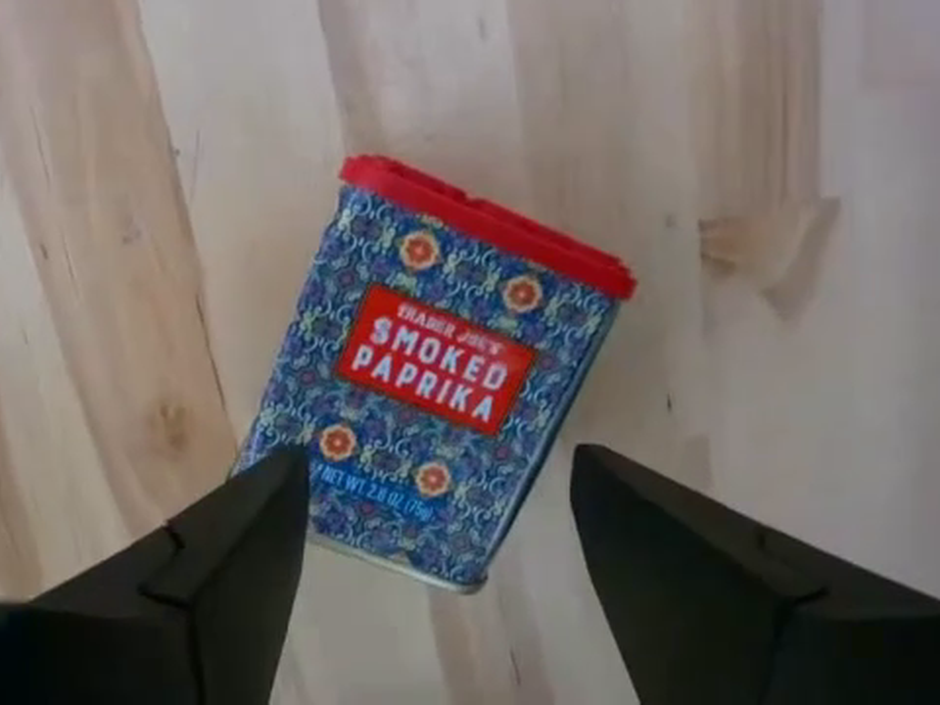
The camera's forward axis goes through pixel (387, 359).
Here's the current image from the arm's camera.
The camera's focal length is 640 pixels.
Question: The red lid's position minus the fingertip position, in camera axes x right, y down, z forward, units of cm: what is it?
Answer: (-1.3, -5.4, 1.0)

